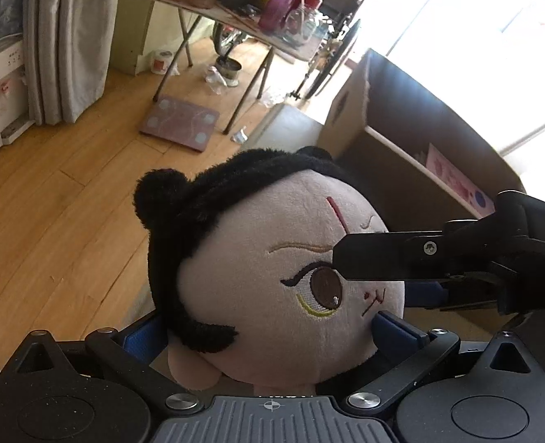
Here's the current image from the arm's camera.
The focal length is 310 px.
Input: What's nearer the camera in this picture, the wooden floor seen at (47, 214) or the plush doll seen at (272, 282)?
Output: The closer one is the plush doll.
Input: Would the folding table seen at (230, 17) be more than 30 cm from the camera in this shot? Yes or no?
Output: yes
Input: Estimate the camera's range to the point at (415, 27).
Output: 179.6 cm.
